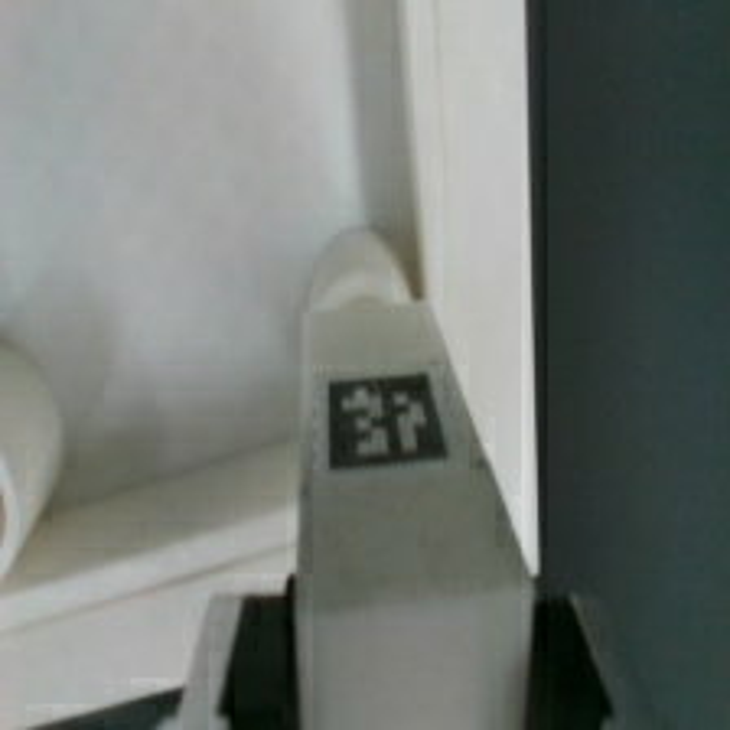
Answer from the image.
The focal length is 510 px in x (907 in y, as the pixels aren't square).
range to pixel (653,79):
15.3 cm.
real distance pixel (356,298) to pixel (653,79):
9.7 cm.
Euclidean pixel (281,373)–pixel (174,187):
4.5 cm.
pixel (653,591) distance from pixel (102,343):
20.0 cm.
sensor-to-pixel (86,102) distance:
14.9 cm.
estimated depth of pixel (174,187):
15.4 cm.
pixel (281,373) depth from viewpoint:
16.8 cm.
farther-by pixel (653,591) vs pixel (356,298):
5.8 cm.
